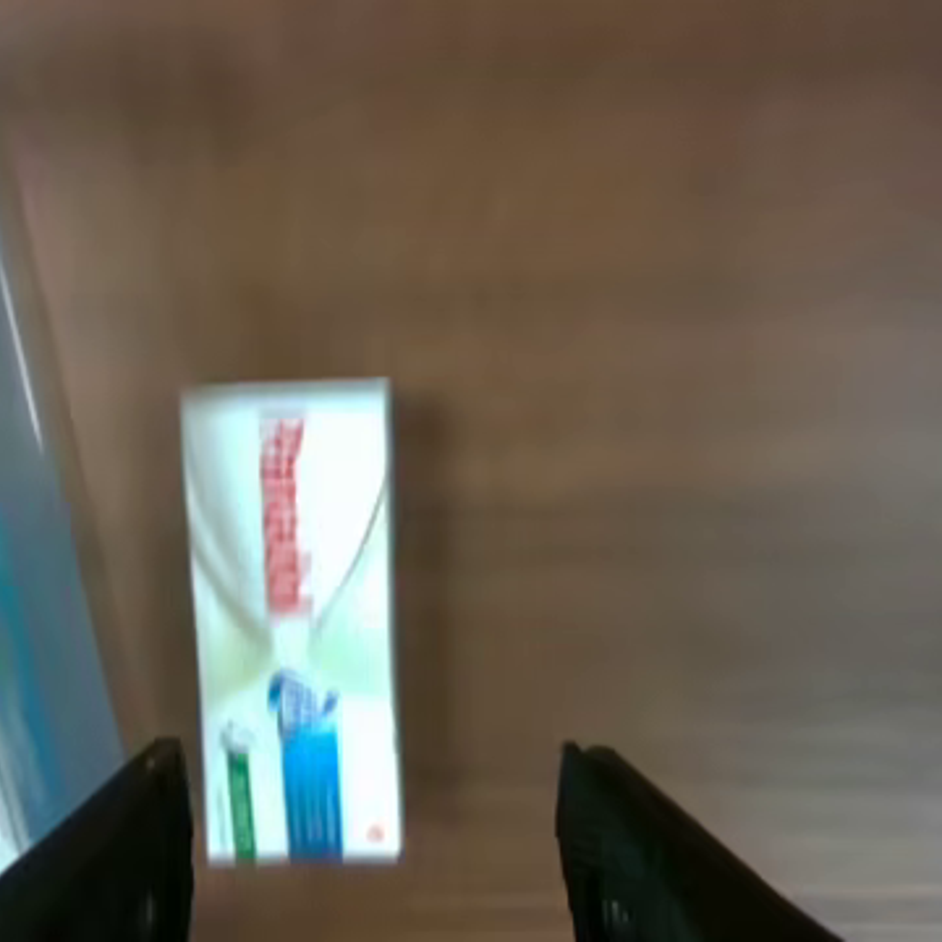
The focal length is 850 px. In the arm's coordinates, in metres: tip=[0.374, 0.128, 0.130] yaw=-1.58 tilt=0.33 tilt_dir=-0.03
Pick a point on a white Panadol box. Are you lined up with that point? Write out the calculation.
White Panadol box: at (286, 443)
Where the gripper would land: (396, 566)
Offset right in the image ~ -0.026 m
Offset up in the image ~ 0.030 m
Image right, in the arm's axes = (cos(yaw), sin(yaw)) = (cos(-1.58), sin(-1.58)) = (-0.009, -1.000)
Image up, in the arm's axes = (-sin(yaw), cos(yaw)) = (1.000, -0.009)
Move = offset right * image right + offset up * image up = -0.026 * (-0.009, -1.000) + 0.030 * (1.000, -0.009) = (0.030, 0.026) m
Target = tip + move = (0.374, 0.128) + (0.030, 0.026) = (0.404, 0.154) m
Length of the move = sqrt(0.030**2 + 0.026**2) = 0.040 m
Lined up (within 0.02 m)? 0.040 >= 0.02, so no
